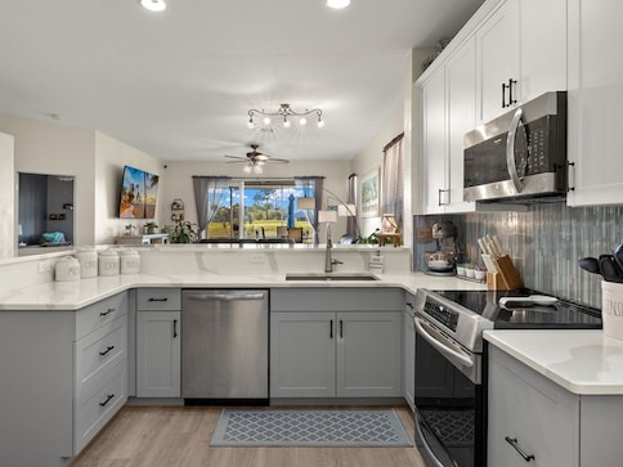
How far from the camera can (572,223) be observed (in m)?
2.08

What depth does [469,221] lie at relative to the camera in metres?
3.30

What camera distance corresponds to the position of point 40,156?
5782 millimetres

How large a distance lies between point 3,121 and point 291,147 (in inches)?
170

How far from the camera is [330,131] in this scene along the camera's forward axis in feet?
21.2

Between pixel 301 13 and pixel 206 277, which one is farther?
pixel 206 277

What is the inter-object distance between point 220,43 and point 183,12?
1.67 feet

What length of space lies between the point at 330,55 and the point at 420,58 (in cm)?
70

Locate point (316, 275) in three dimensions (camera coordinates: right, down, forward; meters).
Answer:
(0.03, 0.33, 3.40)

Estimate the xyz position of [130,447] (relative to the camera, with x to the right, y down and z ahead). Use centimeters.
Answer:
(-102, 119, 246)

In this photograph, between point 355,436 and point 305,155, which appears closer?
point 355,436

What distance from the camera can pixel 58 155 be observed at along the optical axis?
5.92 meters

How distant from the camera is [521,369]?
1398 mm

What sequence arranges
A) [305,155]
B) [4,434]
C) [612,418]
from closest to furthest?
1. [612,418]
2. [4,434]
3. [305,155]

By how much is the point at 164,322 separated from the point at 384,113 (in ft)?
12.2

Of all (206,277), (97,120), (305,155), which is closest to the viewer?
(206,277)

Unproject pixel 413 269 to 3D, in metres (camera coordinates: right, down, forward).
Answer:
(0.80, 0.28, 3.48)

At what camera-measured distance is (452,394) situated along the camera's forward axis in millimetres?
1858

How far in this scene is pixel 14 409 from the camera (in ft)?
7.11

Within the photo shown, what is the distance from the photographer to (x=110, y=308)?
261cm

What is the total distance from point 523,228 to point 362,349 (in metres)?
1.26

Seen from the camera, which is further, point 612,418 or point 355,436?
point 355,436

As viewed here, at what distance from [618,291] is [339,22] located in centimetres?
230
